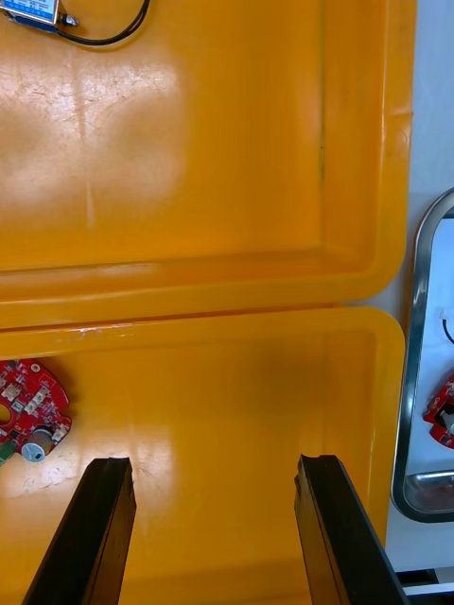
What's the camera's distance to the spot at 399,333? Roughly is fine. 205 millimeters
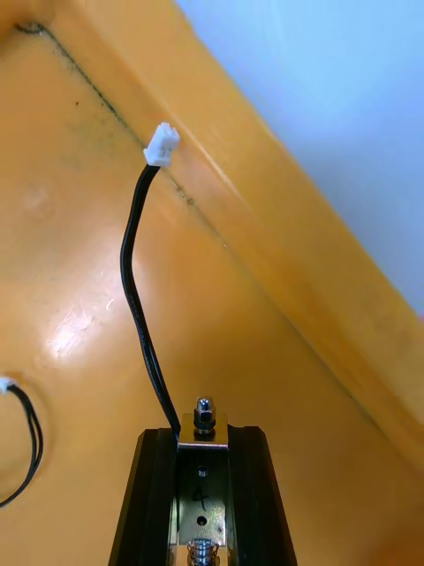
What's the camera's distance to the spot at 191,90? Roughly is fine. 75 millimeters
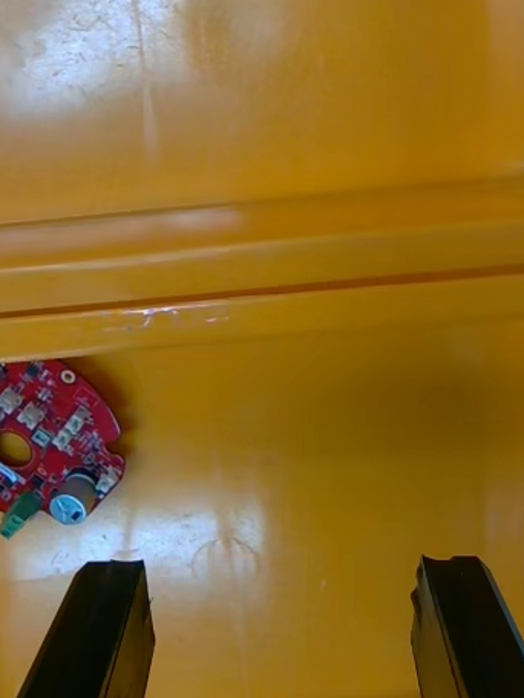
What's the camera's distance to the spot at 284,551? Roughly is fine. 301 millimeters
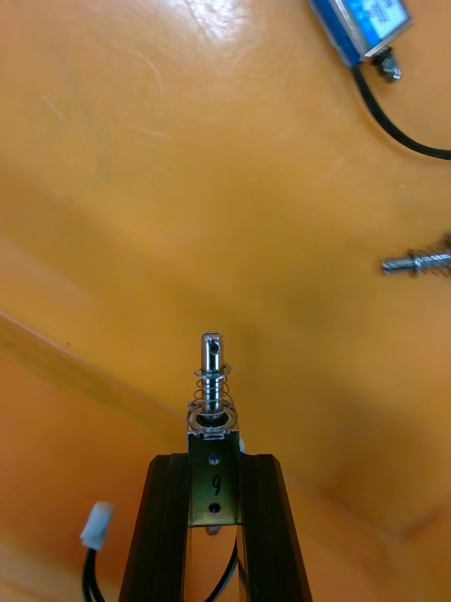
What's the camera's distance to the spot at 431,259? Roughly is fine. 118 millimeters
